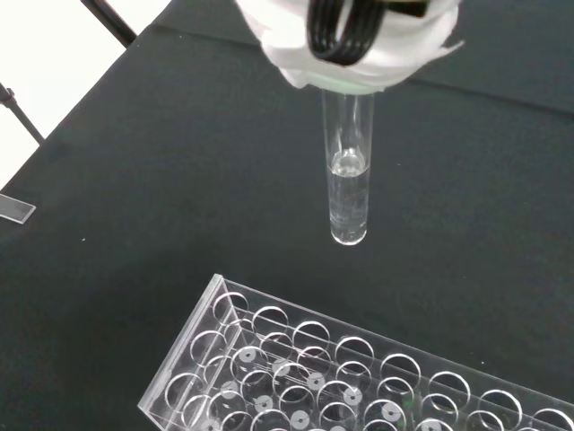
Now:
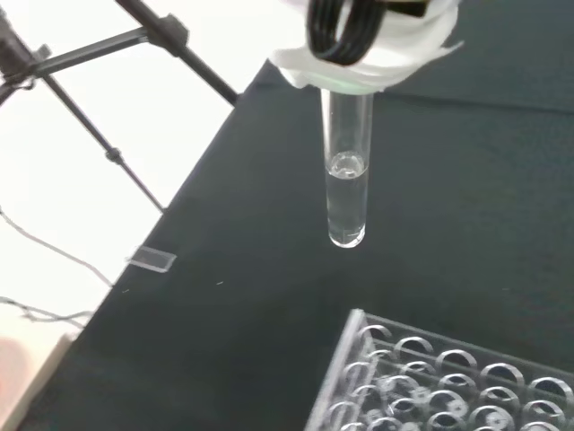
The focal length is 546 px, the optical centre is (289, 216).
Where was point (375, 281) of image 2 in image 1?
[251, 247]
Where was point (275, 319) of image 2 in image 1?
[140, 281]
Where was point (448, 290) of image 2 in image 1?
[323, 261]
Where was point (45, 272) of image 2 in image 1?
out of view
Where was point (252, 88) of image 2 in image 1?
[151, 29]
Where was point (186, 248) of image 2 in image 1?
[50, 198]
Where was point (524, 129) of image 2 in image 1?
[418, 106]
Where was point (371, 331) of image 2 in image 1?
[232, 298]
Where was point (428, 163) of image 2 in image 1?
[321, 131]
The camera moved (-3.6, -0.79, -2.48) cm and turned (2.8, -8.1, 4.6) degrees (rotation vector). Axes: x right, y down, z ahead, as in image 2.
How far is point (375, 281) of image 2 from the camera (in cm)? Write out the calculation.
In image 1: (251, 247)
Lens distortion: small
With the camera's turn undone = (251, 247) rotated by (-2.8, 8.1, -4.6) degrees = (332, 274)
Disparity in x = 332 − 375 = -43 px
Pixels from centre = 332 − 289 = 43 px
Depth = (focal length × move right − pixels from centre × move ahead) ÷ disparity = (546 × (-3.6) − 43 × (-2.48)) ÷ (-43) = (-1965.6 − (-106.64)) ÷ (-43) = -1858.96 ÷ (-43) = 43.2 cm
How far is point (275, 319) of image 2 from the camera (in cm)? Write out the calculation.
In image 1: (140, 281)
Lens distortion: small
With the camera's turn undone = (140, 281) rotated by (-2.8, 8.1, -4.6) degrees = (226, 315)
Disparity in x = 226 − 275 = -49 px
Pixels from centre = 226 − 289 = -63 px
Depth = (focal length × move right − pixels from centre × move ahead) ÷ disparity = (546 × (-3.6) − (-63) × (-2.48)) ÷ (-49) = (-1965.6 − 156.24) ÷ (-49) = -2121.84 ÷ (-49) = 43.3 cm
